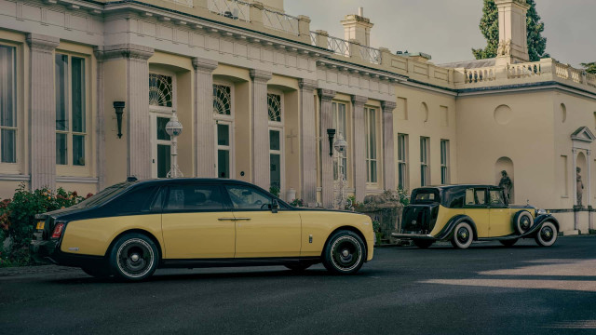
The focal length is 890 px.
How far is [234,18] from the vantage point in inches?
1121

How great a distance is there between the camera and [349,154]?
36.6 m

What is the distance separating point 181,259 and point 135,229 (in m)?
0.81

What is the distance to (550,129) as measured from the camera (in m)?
43.5

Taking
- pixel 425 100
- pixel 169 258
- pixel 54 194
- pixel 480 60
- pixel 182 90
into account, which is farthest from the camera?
pixel 480 60

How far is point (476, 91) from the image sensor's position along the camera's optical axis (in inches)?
1773

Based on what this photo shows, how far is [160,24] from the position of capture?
1006 inches

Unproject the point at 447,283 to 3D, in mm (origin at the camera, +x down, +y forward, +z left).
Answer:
(1686, 12992, -2174)

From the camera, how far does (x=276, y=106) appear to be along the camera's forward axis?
3228 cm

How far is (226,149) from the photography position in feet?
97.5

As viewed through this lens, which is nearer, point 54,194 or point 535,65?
point 54,194

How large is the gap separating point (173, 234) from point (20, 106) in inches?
438

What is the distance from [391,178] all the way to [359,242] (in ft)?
80.5

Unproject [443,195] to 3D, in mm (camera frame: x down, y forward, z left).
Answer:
(771, 24234, -3954)

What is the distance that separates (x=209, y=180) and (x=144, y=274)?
5.83 feet

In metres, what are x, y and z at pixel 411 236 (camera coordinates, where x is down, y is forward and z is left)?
(1.92, 24.70, -3.13)

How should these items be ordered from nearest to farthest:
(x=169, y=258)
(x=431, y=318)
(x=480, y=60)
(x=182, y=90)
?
(x=431, y=318) < (x=169, y=258) < (x=182, y=90) < (x=480, y=60)

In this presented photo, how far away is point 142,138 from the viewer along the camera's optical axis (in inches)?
976

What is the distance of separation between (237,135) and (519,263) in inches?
560

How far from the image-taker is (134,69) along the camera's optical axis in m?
24.6

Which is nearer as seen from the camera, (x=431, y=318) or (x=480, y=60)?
(x=431, y=318)

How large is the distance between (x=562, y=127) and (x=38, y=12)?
29708 mm

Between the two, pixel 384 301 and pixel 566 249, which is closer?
pixel 384 301
